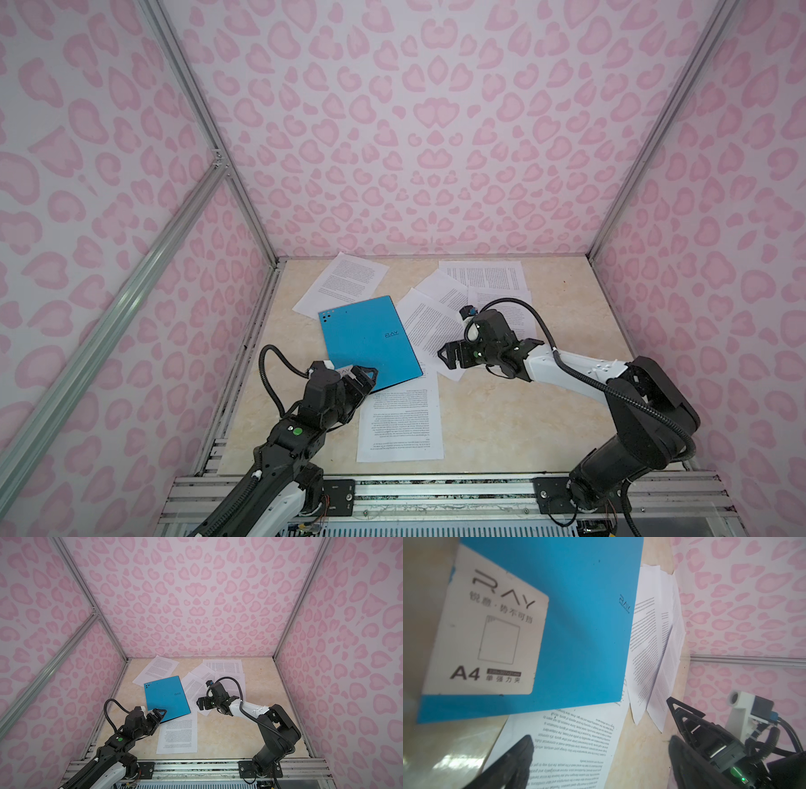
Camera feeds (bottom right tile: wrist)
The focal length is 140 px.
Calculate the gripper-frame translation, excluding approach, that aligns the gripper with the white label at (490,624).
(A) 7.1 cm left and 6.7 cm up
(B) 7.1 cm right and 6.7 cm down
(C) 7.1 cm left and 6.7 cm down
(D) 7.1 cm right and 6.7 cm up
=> A
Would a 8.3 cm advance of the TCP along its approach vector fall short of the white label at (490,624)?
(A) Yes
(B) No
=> B
